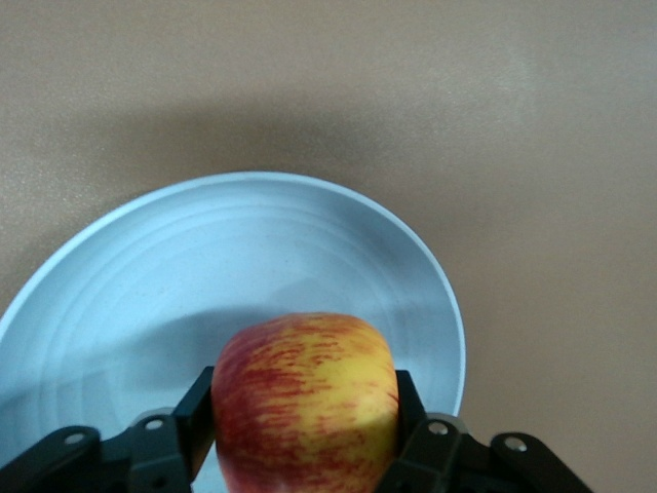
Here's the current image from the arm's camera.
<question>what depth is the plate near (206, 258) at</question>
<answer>about 16.6 cm</answer>
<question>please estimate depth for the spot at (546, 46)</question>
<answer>about 20.7 cm</answer>
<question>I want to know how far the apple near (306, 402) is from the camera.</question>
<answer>about 10.7 cm</answer>
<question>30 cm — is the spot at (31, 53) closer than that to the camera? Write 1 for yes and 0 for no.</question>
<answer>1</answer>
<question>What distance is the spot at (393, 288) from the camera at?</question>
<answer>about 19.3 cm</answer>
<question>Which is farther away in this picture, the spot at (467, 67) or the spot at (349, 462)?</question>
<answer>the spot at (467, 67)</answer>
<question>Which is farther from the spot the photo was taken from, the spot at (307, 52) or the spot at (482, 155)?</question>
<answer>the spot at (482, 155)</answer>
